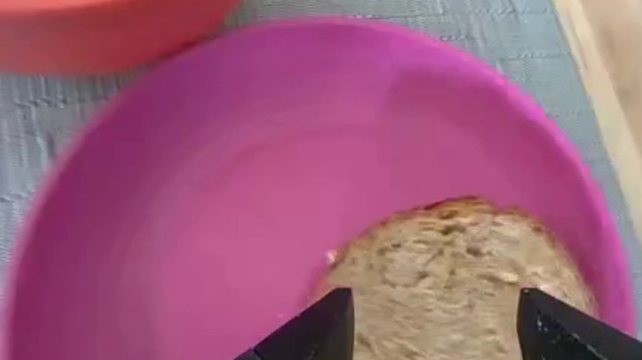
In the gripper's frame, the toast slice near [450, 322] sits relative to its pointing line, up or down, at 0.027 m down.
Only counting the approach direction, the toast slice near [450, 322] is forward of the fingertip plane by 0.038 m.
In the left-right direction, the toast slice near [450, 322] is displaced from the claw by 0.008 m to the right.
